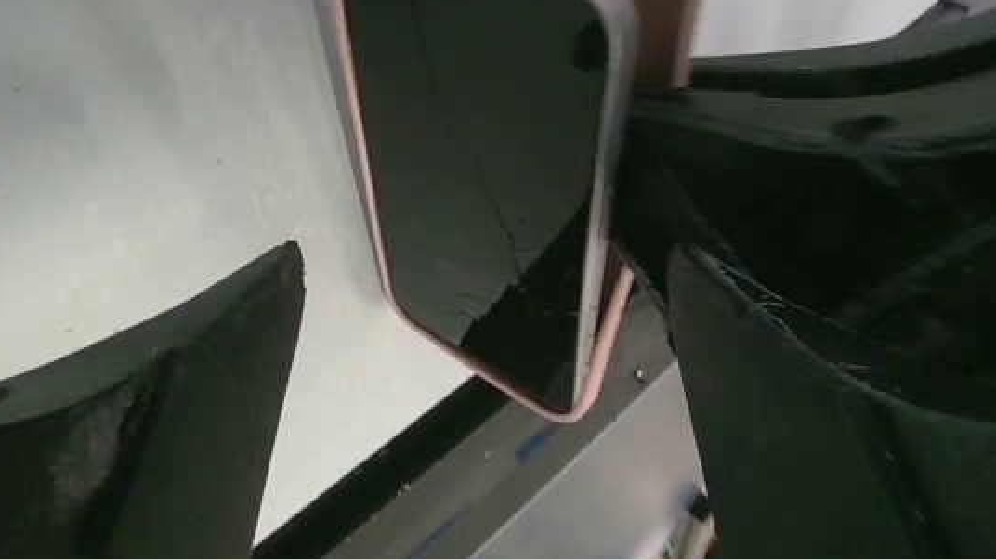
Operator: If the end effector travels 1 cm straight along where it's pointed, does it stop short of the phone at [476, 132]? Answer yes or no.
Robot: Yes
